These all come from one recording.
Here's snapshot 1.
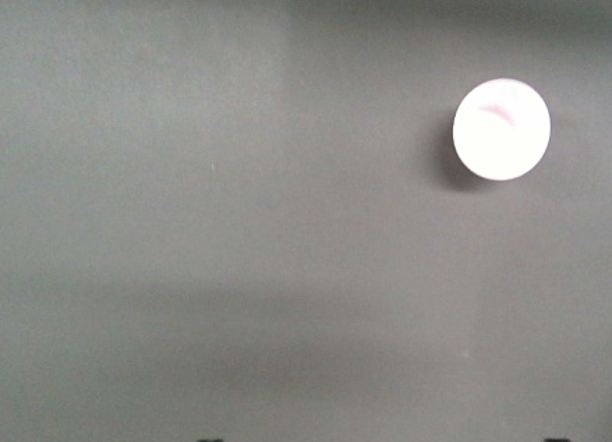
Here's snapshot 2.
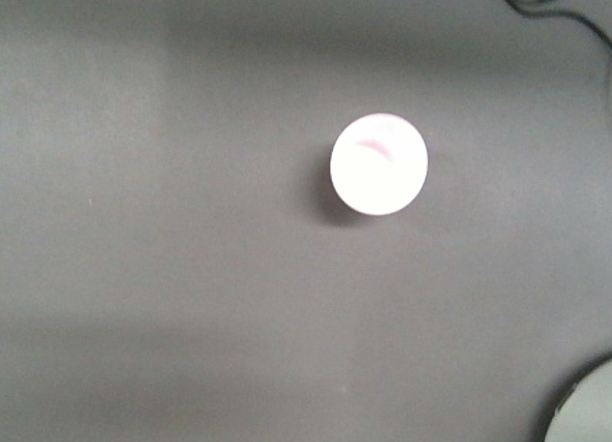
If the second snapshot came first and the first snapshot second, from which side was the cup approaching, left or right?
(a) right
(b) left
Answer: (b) left
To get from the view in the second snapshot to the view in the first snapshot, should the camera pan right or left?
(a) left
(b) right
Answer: (a) left
